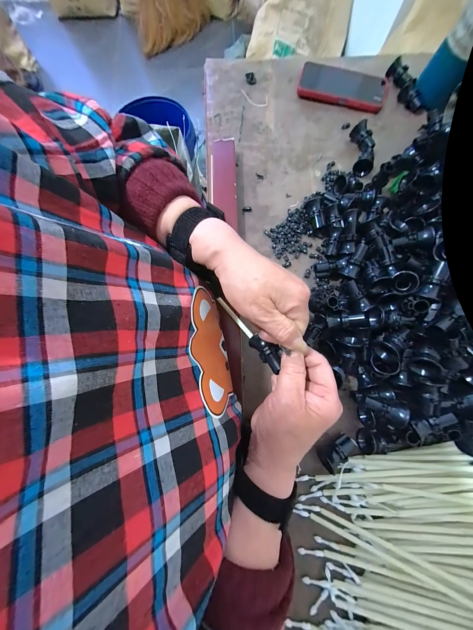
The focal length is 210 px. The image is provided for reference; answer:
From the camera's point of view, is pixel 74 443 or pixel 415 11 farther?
pixel 415 11

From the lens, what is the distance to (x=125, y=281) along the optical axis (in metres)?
0.148

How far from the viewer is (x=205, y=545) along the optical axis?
15.2 cm

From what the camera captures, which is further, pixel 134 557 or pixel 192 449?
pixel 192 449

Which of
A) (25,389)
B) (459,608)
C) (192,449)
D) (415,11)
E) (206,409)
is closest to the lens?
(25,389)

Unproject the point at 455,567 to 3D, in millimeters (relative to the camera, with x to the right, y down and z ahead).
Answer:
(236, 272, 222)

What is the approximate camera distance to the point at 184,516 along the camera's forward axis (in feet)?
0.451

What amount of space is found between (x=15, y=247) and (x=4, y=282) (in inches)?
0.69

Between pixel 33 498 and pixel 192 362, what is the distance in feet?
0.380

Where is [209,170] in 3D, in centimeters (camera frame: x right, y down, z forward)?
(-5.2, -28.0, 40.0)

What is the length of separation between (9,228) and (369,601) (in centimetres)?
46.8

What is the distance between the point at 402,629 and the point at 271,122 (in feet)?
2.409

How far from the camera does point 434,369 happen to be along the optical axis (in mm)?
242

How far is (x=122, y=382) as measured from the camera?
0.133m

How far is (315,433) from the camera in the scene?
18.2cm

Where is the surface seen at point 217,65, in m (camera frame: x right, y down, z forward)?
(-0.039, -0.511, 0.423)

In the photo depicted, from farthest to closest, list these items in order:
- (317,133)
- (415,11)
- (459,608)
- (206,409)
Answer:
1. (415,11)
2. (317,133)
3. (459,608)
4. (206,409)

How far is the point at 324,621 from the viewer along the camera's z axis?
0.241 metres

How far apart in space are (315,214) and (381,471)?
36.7 centimetres

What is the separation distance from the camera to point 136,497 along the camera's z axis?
12.2 cm

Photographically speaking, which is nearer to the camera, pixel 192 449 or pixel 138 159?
pixel 192 449

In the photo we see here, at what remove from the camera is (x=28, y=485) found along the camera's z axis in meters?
0.090

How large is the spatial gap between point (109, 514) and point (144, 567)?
0.038 m
